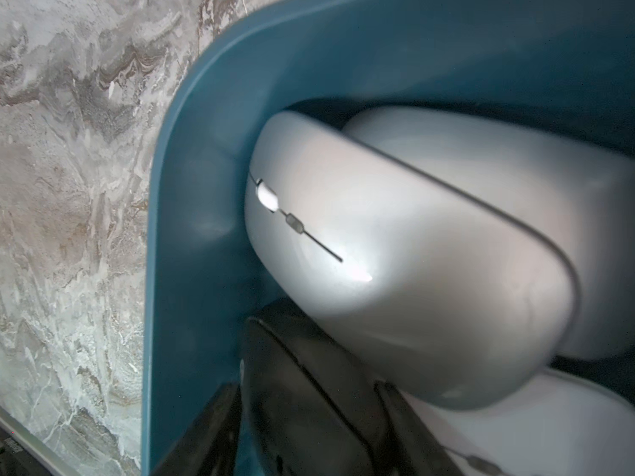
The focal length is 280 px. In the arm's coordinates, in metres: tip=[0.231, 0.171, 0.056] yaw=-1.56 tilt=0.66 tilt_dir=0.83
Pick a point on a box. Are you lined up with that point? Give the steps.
Box: pixel (164, 248)
Where the gripper would land if lowered vertically: (310, 397)
Error right in the picture ≈ -0.051 m
Error up in the picture ≈ 0.046 m
Picture right, in the arm's axes = (cos(yaw), sin(yaw)) = (cos(-1.56), sin(-1.56)) = (0.011, -1.000)
Picture up, in the arm's axes = (-sin(yaw), cos(yaw)) = (1.000, 0.011)
Move = error right * picture right + error up * picture up = -0.051 * (0.011, -1.000) + 0.046 * (1.000, 0.011) = (0.045, 0.052) m
Goal = tip + move = (0.231, 0.171) + (0.045, 0.052) = (0.276, 0.223) m
Length of the move = sqrt(0.045^2 + 0.052^2) = 0.069 m
Lined up (within 0.02 m)? 0.069 >= 0.02, so no
